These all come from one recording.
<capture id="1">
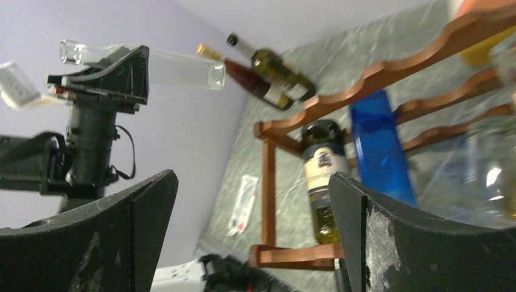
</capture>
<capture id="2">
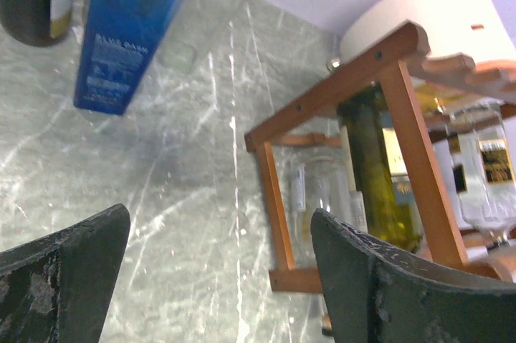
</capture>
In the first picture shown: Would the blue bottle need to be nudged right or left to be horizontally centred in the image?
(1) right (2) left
(2)
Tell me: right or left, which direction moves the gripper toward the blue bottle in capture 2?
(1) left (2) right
(1)
